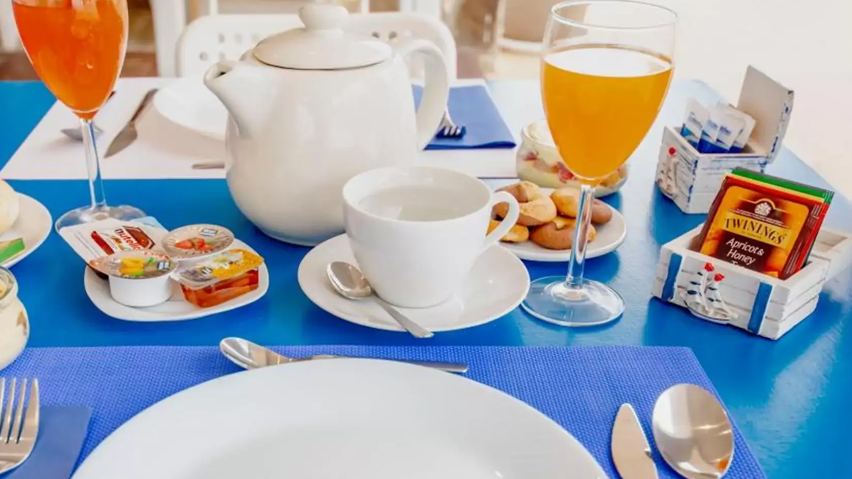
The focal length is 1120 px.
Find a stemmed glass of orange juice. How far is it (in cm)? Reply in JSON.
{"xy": [598, 126], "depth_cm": 62.5}
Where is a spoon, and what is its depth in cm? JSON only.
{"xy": [707, 463], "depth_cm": 52.0}
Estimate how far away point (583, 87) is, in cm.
61.2
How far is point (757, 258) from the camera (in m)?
0.644
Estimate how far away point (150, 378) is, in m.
0.595
